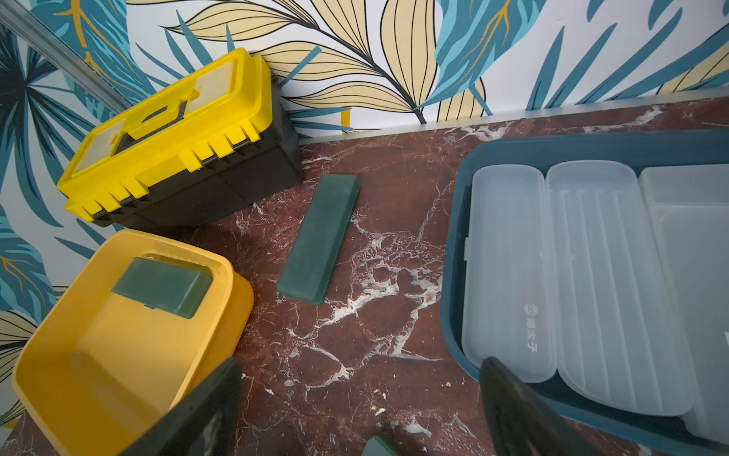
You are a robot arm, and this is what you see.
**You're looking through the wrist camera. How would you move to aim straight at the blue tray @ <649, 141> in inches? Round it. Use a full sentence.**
The sideways and vertical offset from the gripper's axis to the blue tray @ <649, 141> is 11 inches to the right and 2 inches up.

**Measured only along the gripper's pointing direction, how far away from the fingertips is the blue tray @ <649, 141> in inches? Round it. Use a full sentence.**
The along-axis distance from the fingertips to the blue tray @ <649, 141> works out to 8 inches.

